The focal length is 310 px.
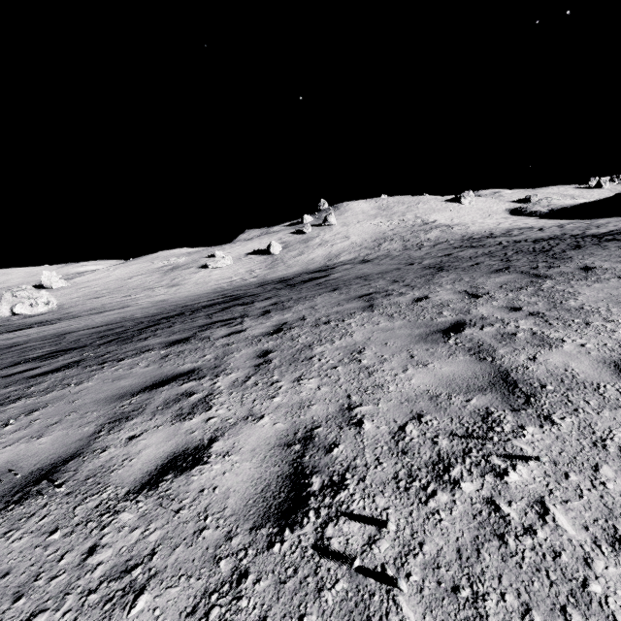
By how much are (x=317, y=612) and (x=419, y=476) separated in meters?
0.97

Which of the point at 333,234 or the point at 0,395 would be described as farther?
the point at 333,234

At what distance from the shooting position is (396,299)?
7242 mm

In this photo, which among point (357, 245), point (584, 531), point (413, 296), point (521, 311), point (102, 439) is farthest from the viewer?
point (357, 245)

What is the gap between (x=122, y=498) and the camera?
2.20m

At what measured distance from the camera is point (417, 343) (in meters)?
4.22

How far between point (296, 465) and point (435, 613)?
1.16m

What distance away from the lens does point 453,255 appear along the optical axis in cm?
1745

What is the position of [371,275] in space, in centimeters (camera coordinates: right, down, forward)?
(289, -169, 1479)

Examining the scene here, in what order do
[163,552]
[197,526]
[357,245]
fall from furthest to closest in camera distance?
[357,245]
[197,526]
[163,552]

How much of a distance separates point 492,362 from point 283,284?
16.9 meters

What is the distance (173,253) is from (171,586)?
221 feet

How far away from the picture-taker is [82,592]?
1.60 meters

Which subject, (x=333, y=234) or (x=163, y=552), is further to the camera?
(x=333, y=234)

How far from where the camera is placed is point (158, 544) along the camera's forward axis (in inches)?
71.1

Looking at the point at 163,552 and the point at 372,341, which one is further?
the point at 372,341

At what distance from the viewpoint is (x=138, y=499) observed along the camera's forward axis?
2170 mm

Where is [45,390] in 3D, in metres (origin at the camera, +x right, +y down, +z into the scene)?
(-3.87, 1.17, 4.52)

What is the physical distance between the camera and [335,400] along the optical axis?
3.08 m

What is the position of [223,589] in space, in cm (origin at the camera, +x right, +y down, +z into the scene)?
(-43, 137, 152)

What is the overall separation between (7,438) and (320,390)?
10.8 feet

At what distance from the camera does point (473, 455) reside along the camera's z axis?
213 centimetres

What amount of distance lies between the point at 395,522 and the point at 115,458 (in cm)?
232
